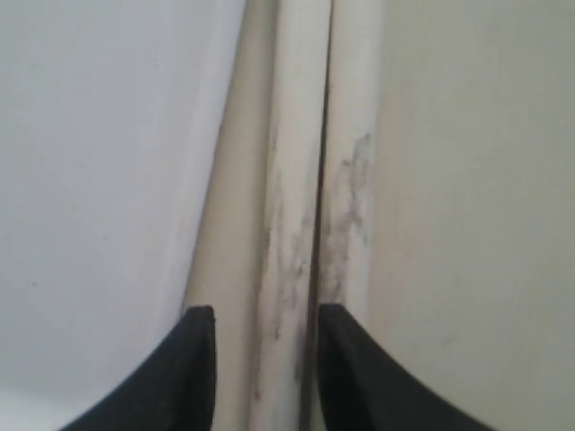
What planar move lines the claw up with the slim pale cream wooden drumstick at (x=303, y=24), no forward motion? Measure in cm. Right by 0.9 cm; up by 7.3 cm.
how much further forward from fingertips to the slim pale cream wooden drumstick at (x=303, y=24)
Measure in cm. Roughly 3.0 cm.
